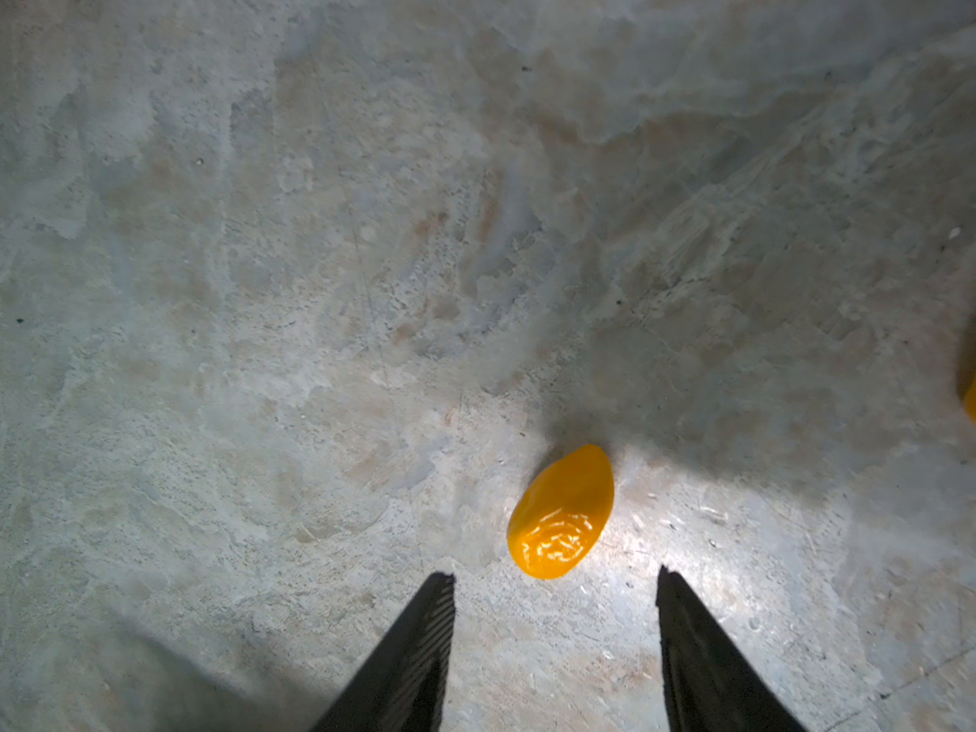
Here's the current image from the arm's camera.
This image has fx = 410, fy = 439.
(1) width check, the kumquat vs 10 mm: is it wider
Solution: yes
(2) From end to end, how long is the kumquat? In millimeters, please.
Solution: 38 mm
